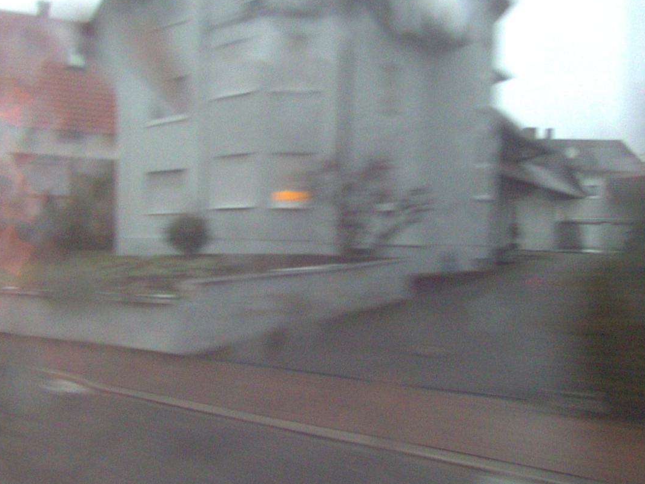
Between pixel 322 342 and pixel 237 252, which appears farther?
pixel 237 252

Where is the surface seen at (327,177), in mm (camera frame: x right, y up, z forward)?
(116, 1434, 13971)

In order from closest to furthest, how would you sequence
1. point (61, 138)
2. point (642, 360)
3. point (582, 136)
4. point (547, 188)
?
point (642, 360)
point (61, 138)
point (547, 188)
point (582, 136)

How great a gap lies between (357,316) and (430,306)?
6.16ft

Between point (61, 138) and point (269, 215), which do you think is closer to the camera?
point (269, 215)

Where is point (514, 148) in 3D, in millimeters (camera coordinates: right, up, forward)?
(7270, 3441, 23728)

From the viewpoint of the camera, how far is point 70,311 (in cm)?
1107

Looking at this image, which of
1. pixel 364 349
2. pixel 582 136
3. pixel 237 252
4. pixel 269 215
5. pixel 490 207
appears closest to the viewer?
pixel 364 349

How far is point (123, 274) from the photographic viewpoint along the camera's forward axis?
1134 cm

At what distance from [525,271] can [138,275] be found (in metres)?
10.7

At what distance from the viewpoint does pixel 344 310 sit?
461 inches

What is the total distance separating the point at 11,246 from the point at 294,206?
11.3 meters

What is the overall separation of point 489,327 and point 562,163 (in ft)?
125

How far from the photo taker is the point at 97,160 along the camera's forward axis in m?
22.6

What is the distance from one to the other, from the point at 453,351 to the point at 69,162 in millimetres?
18361

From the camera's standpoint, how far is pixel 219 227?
14.8 metres

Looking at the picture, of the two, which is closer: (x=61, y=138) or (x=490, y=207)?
(x=490, y=207)

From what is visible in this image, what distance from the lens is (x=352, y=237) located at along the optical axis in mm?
13129

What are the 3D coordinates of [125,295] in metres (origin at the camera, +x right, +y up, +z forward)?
(-3.36, -0.89, 10.10)

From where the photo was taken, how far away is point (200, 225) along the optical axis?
1282 centimetres

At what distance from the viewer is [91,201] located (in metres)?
18.8

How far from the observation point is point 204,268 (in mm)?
10996

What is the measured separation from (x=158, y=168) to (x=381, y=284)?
845cm
